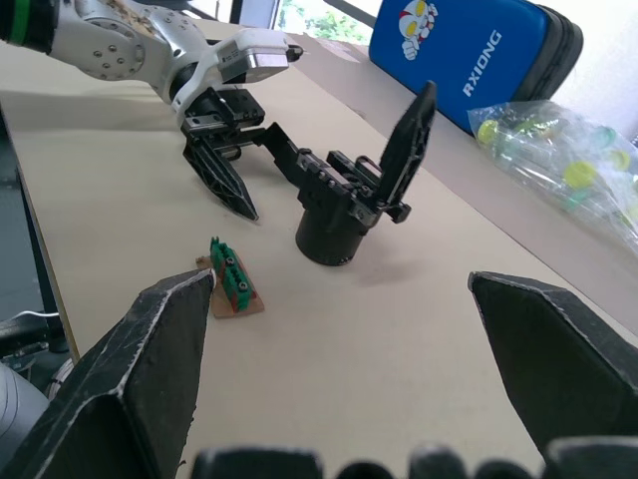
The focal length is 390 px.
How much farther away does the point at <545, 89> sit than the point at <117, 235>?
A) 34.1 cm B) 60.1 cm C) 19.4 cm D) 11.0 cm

A

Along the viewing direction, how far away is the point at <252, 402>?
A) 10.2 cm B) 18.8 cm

B

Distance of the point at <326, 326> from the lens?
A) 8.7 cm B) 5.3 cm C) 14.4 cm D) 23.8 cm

D

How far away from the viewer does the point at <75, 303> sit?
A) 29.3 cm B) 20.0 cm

B

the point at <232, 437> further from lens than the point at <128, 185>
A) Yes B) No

B

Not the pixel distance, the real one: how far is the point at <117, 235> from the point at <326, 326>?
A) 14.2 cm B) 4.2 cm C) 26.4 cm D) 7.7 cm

A

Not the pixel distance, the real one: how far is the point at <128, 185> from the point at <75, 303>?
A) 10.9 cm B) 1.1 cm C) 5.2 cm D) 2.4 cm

A

